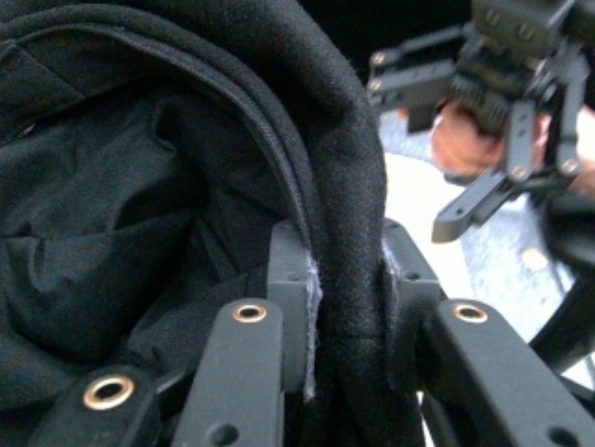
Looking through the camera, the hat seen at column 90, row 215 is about 14 centimeters away.
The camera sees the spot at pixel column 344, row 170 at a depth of 9 centimeters.
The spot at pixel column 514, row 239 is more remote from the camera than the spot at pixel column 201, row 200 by 126 centimeters.
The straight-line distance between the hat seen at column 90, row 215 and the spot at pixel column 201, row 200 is 4 centimeters.
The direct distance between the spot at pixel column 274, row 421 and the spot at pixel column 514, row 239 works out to 157 centimeters.
